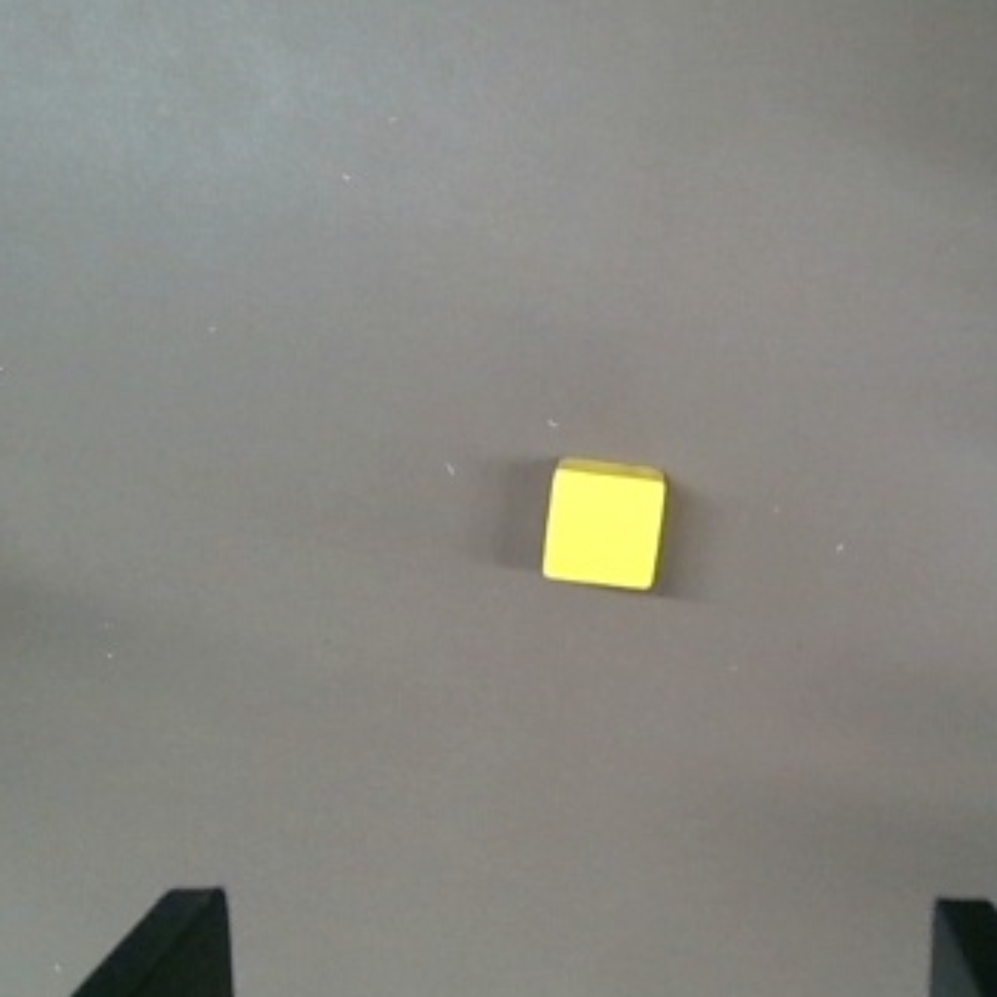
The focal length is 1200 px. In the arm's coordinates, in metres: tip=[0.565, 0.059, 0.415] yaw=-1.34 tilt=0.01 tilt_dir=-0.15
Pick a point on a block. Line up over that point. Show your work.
Block: pixel (606, 529)
Where the gripper would land: (637, 536)
Offset right in the image ≈ -0.014 m
Offset up in the image ≈ 0.003 m
Image right, in the arm's axes = (cos(yaw), sin(yaw)) = (cos(-1.34), sin(-1.34)) = (0.229, -0.973)
Image up, in the arm's axes = (-sin(yaw), cos(yaw)) = (0.973, 0.229)
Move = offset right × image right + offset up × image up = -0.014 × (0.229, -0.973) + 0.003 × (0.973, 0.229) = (0.000, 0.014) m
Target = tip + move = (0.565, 0.059) + (0.000, 0.014) = (0.565, 0.073) m
Length of the move = √(0.000² + 0.014²) = 0.014 m
Lined up before moving (within 0.02 m)? 0.014 < 0.02, so yes
